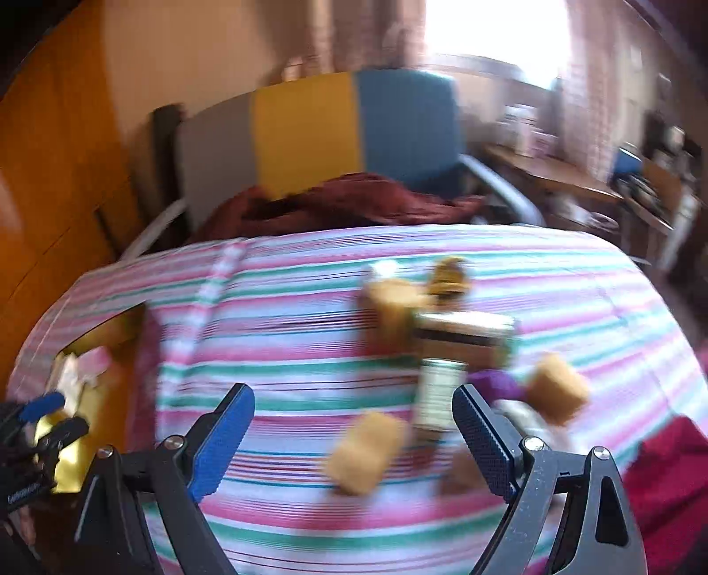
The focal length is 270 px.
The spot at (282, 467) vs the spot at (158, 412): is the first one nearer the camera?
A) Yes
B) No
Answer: A
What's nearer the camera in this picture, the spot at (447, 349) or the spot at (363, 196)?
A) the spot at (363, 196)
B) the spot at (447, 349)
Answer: B
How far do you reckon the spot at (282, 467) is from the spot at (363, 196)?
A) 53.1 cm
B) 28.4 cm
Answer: A
